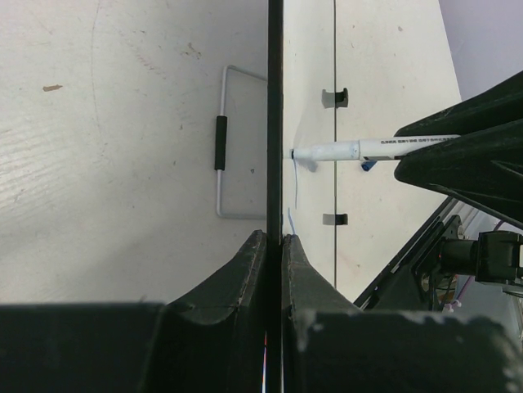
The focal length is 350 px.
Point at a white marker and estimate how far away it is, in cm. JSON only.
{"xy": [365, 149], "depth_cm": 15.6}
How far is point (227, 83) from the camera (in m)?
0.354
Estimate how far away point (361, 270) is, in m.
0.489
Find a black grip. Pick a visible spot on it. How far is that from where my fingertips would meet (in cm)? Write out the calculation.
Where the fingertips would meet: at (275, 241), depth ≈ 14.9 cm
Black grip: at (221, 120), depth ≈ 34.6 cm
Ahead = object depth - fingertip depth = 34.6 - 14.9 = 19.7 cm
Right of the fingertips ≈ -6.0 cm
Down from the fingertips ≈ -9.5 cm
Total distance = √(ahead² + right² + down²) = √(19.7² + (-6.0)² + (-9.5)²) = 22.7 cm
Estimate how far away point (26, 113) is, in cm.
24.3
